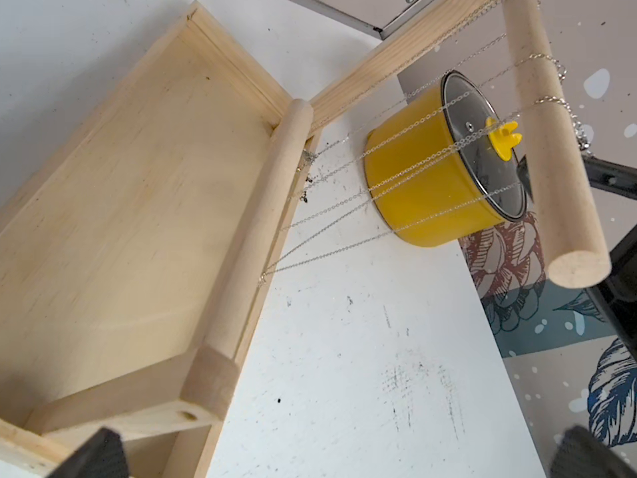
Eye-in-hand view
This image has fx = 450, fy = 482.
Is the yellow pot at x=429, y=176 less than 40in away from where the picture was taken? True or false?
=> True
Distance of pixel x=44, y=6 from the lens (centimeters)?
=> About 30.3cm
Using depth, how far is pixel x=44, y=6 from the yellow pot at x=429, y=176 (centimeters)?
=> About 34.7cm
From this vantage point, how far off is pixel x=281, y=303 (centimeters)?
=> About 37.1cm
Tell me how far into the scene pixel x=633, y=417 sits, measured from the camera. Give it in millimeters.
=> About 570mm
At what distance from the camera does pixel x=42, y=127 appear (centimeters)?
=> About 27.9cm
